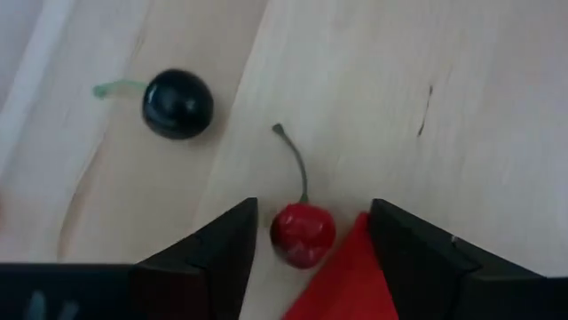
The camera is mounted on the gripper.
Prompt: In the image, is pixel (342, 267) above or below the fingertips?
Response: In the image, pixel (342, 267) is below the fingertips.

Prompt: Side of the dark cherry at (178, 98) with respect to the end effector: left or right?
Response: For the dark cherry at (178, 98), it's left.

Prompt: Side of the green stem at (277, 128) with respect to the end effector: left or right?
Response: For the green stem at (277, 128), it's left.

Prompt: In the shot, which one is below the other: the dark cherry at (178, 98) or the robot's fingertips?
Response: In the shot, the robot's fingertips are below the dark cherry at (178, 98).

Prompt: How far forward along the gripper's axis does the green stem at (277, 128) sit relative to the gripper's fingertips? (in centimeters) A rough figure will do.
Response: 1 centimeter from the fingertips.

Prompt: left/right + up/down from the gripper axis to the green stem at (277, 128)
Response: Shift 1.4 cm to the left and 3.0 cm up.

